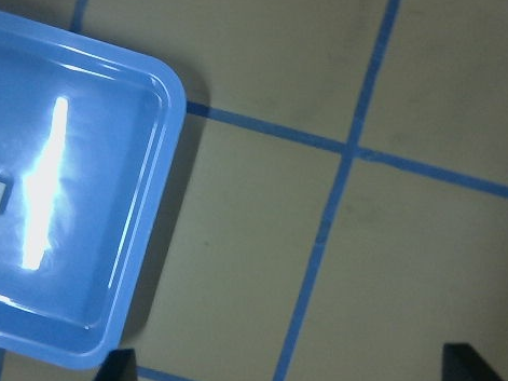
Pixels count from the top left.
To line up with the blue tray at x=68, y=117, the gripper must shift left.
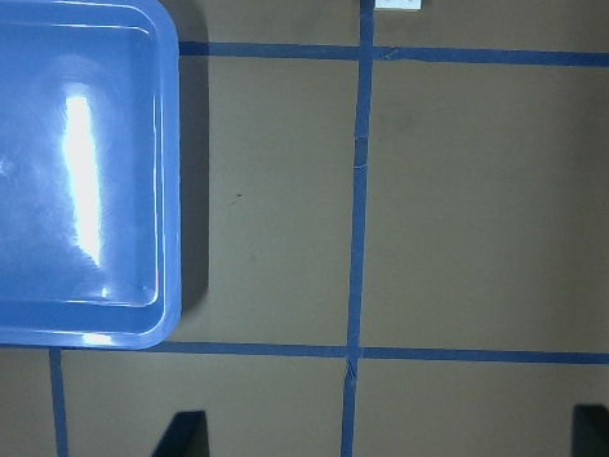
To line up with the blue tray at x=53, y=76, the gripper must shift left.
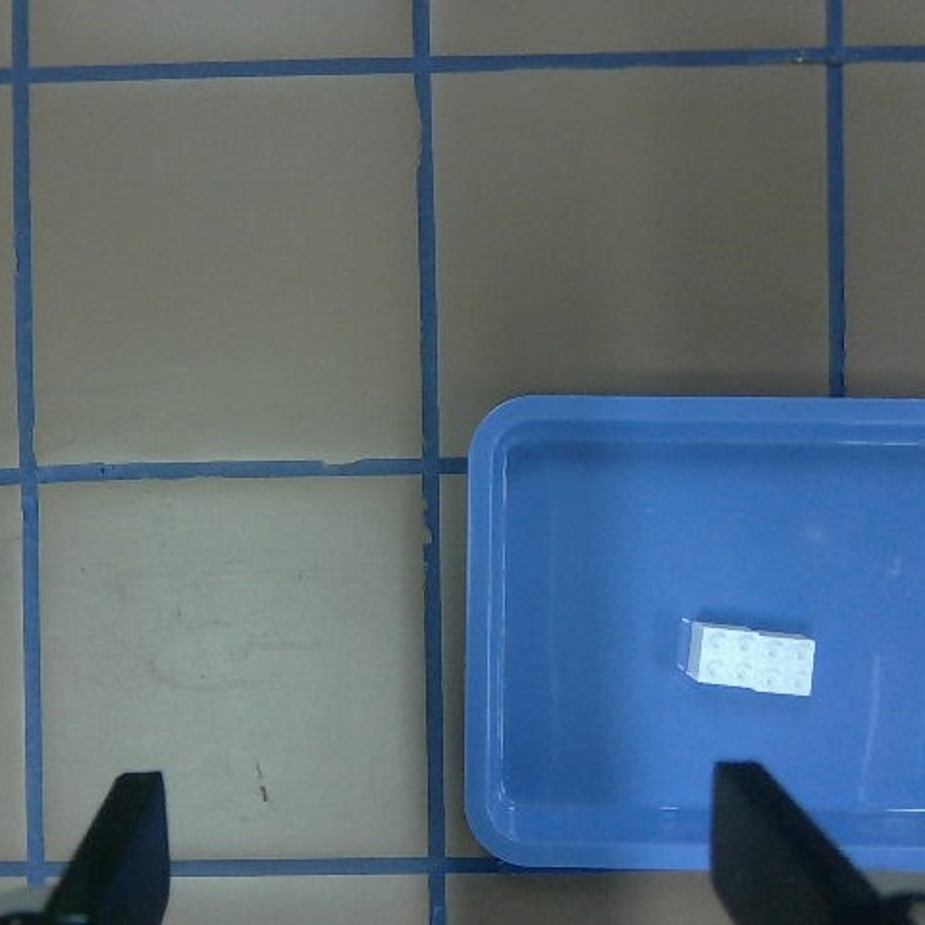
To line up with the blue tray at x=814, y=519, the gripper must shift right.
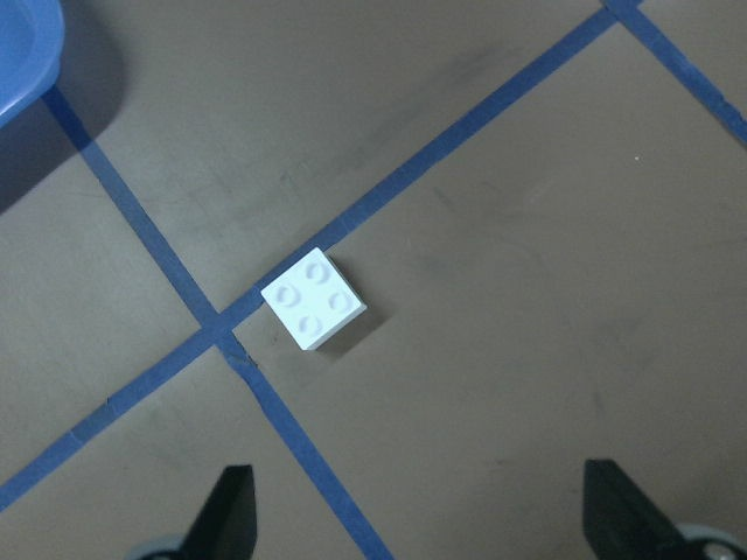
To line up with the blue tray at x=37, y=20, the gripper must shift left.
